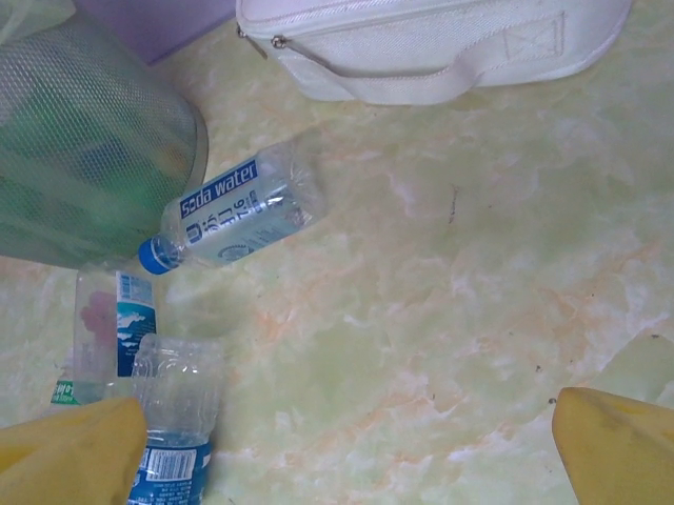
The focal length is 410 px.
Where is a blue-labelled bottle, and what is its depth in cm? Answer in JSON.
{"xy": [260, 202], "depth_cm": 28.7}
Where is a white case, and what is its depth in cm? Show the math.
Position in the image: (375, 52)
Opposite edges: (263, 52), (605, 52)
Span in the image = 605 - 263 = 342 px
True span ~ 23.2 cm
Depth = focal length * true span / span in the image = 410 * 23.2 / 342 = 27.8 cm
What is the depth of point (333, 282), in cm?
30.7
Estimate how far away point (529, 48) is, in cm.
24.6
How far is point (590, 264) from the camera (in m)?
0.235
